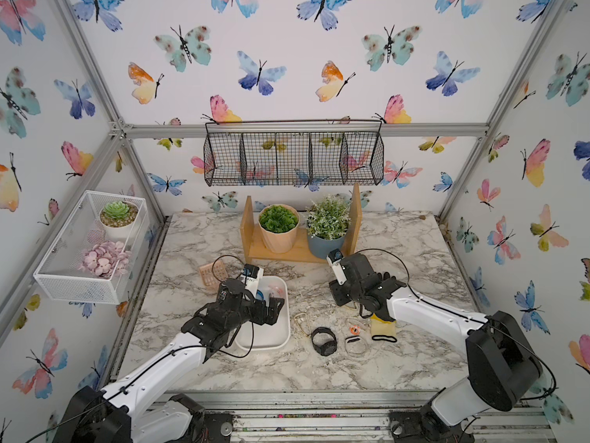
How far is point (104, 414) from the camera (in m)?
0.441
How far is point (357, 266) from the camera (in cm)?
68.3
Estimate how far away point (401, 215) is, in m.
1.238
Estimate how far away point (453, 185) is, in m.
1.142
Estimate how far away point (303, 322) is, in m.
0.938
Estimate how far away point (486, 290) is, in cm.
101.5
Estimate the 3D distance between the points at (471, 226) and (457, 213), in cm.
12.7
